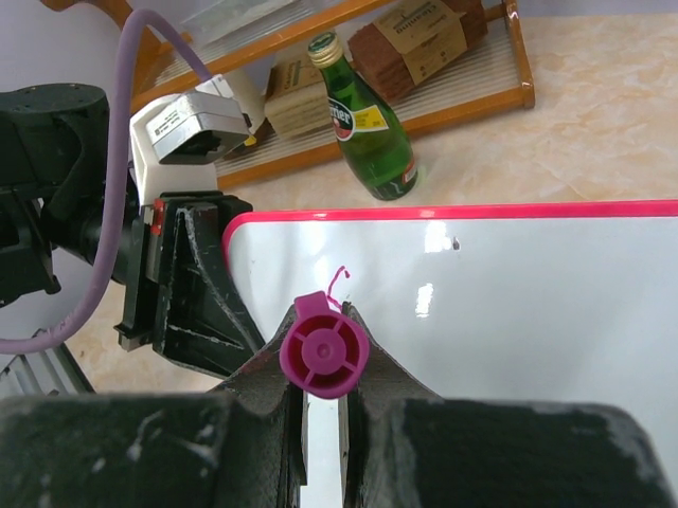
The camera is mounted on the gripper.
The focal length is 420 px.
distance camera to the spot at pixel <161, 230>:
23.0 cm
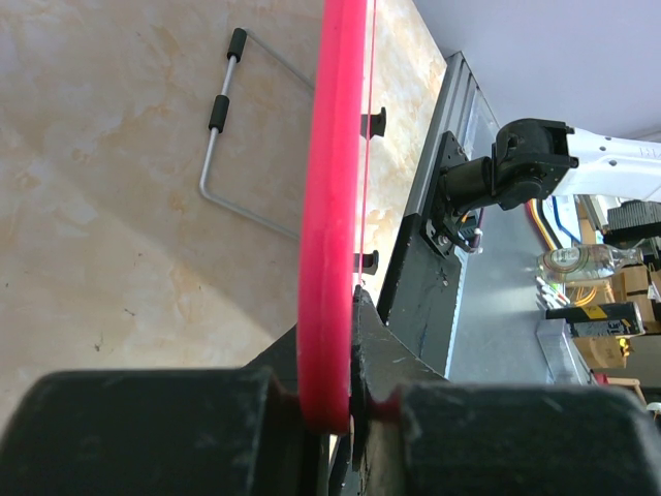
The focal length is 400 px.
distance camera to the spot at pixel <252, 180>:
30.7 cm
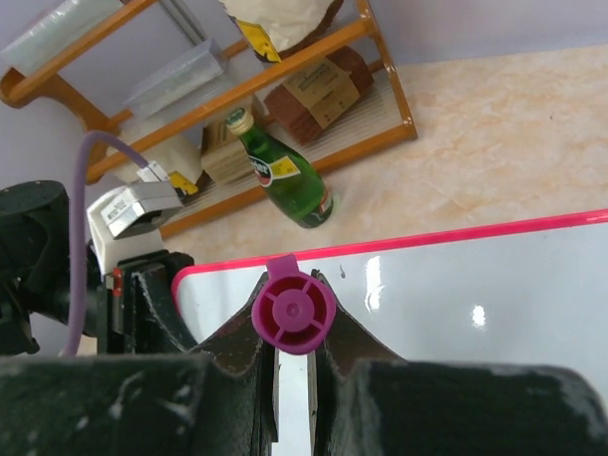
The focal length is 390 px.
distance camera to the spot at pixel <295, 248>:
53.1 cm
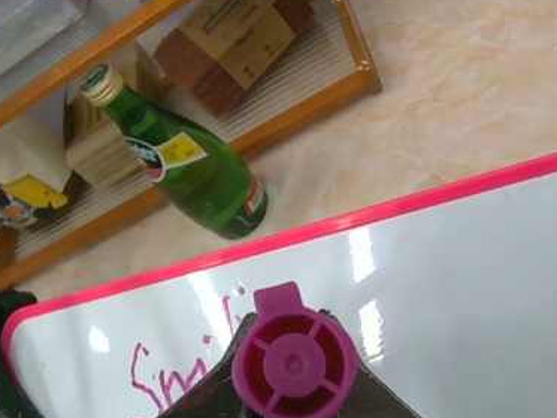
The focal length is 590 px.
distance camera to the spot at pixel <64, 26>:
58.0 cm
